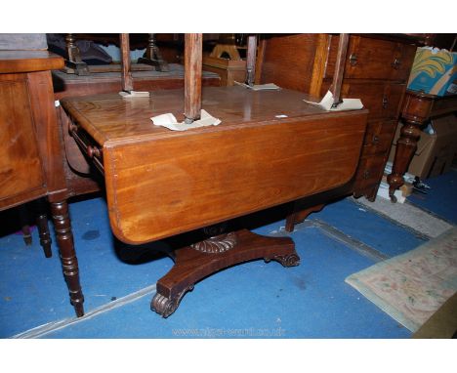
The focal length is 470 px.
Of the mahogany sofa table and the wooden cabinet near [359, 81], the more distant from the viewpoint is the wooden cabinet.
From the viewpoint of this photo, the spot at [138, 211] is 132 cm away.
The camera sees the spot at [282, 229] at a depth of 231 cm.
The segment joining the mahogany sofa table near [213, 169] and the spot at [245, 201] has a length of 18 cm.
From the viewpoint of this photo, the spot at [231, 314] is 174 cm away.
